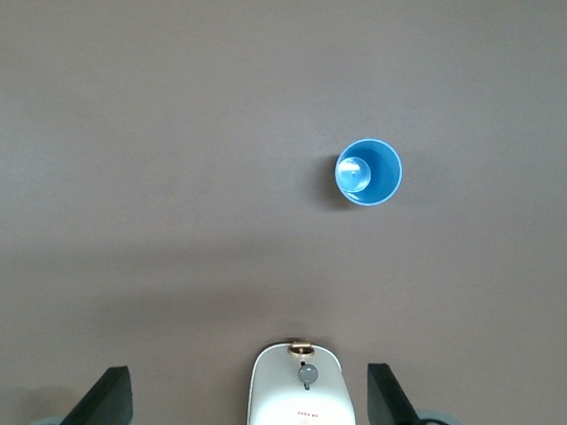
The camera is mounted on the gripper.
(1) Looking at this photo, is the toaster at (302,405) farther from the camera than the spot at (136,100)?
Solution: Nope.
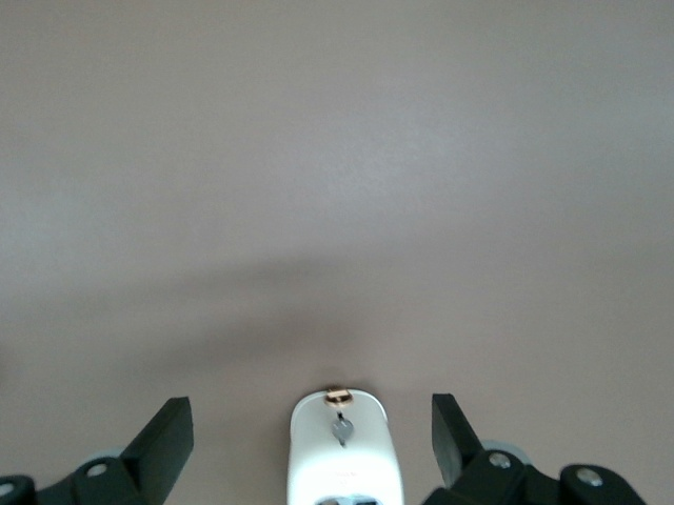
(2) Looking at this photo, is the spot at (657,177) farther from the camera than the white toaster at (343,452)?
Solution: Yep.
